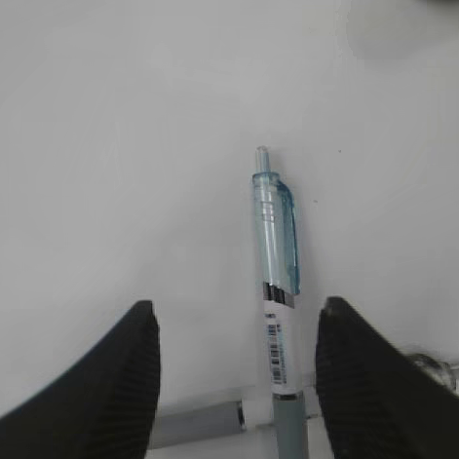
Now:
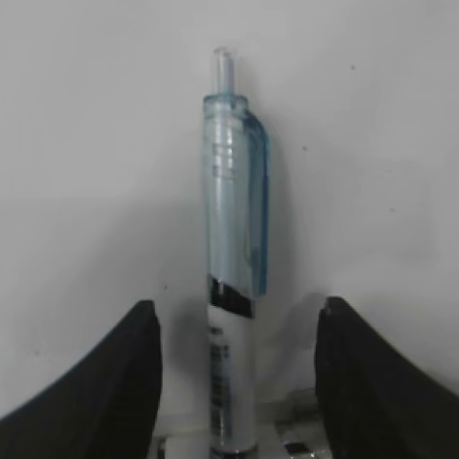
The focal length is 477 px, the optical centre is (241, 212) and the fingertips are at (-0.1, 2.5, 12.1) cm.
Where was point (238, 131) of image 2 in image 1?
[274, 193]
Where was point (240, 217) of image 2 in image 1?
[279, 244]
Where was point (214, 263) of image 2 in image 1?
[266, 273]
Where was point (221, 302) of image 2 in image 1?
[273, 297]
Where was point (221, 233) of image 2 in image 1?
[269, 254]
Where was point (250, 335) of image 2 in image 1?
[293, 318]
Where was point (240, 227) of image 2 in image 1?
[280, 250]
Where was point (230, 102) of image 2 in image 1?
[268, 177]
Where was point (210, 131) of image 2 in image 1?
[258, 194]
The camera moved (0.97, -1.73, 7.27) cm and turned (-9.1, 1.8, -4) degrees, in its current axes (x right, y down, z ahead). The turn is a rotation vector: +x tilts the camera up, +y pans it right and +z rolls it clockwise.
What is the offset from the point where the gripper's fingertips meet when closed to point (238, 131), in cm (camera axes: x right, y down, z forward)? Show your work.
Match in image 1: (274, 193)
Lens distortion: small
Without the rotation = (274, 193) rotated by (9.1, -1.8, 4) degrees = (263, 118)
Shift in x = 263 - 238 = 25 px
Pixels from centre = 263 - 241 = 22 px
Depth = (focal length · move right - pixels from centre · move ahead) / shift = (477 · 0.97 - 22 · 7.27) / 25 = (462.69 - 159.94) / 25 = 302.75 / 25 = 12.1 cm
Right of the camera = (x - centre x) · depth / focal length = (238 - 241) · 12.1 / 477 = -0.1 cm
Down from the camera = (y - centre y) · depth / focal length = (131 - 212) · 12.1 / 477 = -2.1 cm
Offset = (right, down, depth) - fingertips = (-0.1, -2.1, 12.1) - (-0.1, 2.5, 12.1) = (0.0, -4.6, 0.0) cm
Between the fingers? no
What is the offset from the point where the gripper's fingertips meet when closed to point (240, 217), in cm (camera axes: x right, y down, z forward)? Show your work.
Match in image 1: (279, 244)
Lens distortion: small
Without the rotation = (279, 244) rotated by (9.1, -1.8, 4) degrees = (264, 170)
Shift in y = 170 - 217 = -47 px
Pixels from centre = 170 - 212 = -42 px
Depth = (focal length · move down - pixels from centre · move ahead) / shift = (477 · (-1.73) - (-42) · 7.27) / (-47) = (-825.21 - (-305.34)) / (-47) = -519.87 / (-47) = 11.1 cm
Right of the camera = (x - centre x) · depth / focal length = (240 - 241) · 11.1 / 477 = 0.0 cm
Down from the camera = (y - centre y) · depth / focal length = (217 - 212) · 11.1 / 477 = 0.1 cm
Offset = (right, down, depth) - fingertips = (0.0, 0.1, 11.1) - (-0.1, 2.5, 12.1) = (0.1, -2.4, -1.0) cm
Between the fingers? no
